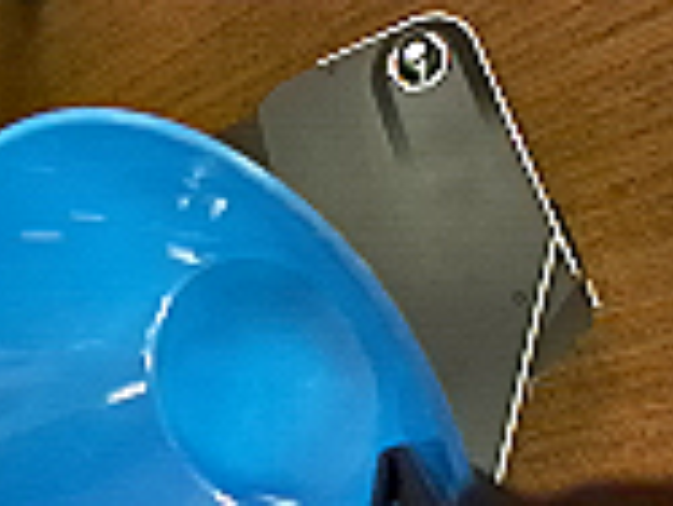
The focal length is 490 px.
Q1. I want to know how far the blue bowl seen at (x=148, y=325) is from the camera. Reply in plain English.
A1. The distance between the lens and the blue bowl seen at (x=148, y=325) is 191 mm.

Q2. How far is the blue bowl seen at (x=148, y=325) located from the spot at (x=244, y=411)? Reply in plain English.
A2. The actual distance between the blue bowl seen at (x=148, y=325) and the spot at (x=244, y=411) is close to 52 mm.

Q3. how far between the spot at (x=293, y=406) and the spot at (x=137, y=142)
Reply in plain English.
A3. The spot at (x=293, y=406) and the spot at (x=137, y=142) are 98 mm apart.

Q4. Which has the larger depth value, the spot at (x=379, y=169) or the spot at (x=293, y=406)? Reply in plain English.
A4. Of the spot at (x=379, y=169) and the spot at (x=293, y=406), the one sitting further away is the spot at (x=379, y=169).

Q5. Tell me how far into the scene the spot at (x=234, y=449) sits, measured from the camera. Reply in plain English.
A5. The depth at the spot at (x=234, y=449) is 178 mm.

